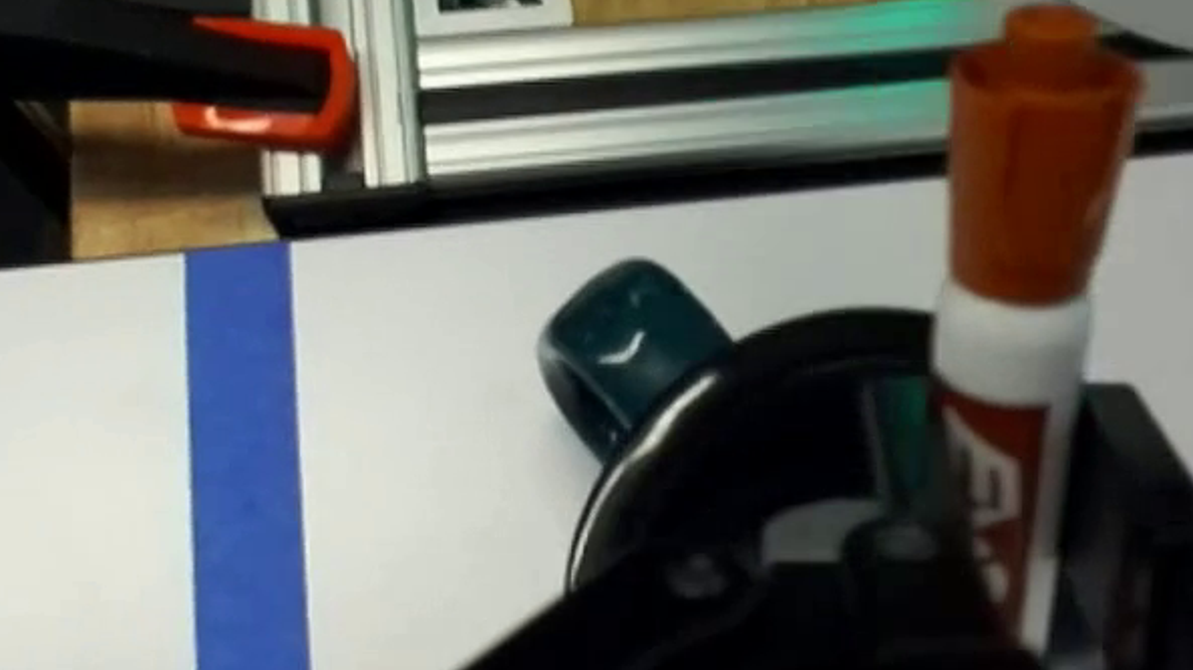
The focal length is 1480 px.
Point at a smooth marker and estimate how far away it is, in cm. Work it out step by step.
Location: (1043, 87)
Edge pixels: (934, 308), (1089, 334)
Size in pixels = sqrt((1089 - 934)^2 + (334 - 308)^2) = 157 px
Actual size: about 1.7 cm
Distance = focal length * actual size / size in pixels = 1480 * 1.7 / 157 = 16.0 cm
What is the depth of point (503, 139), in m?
0.345
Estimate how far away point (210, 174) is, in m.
0.372
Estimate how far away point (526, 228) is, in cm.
34.5
